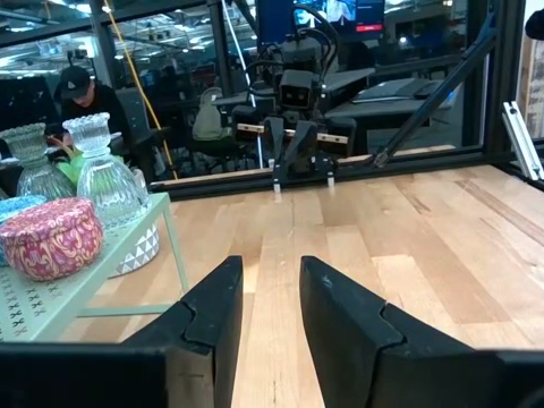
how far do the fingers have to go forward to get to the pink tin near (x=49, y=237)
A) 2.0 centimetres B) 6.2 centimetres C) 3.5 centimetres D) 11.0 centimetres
D
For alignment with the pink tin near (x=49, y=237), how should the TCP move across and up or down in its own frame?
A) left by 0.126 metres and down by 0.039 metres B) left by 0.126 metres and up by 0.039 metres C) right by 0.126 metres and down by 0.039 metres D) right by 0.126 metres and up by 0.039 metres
A
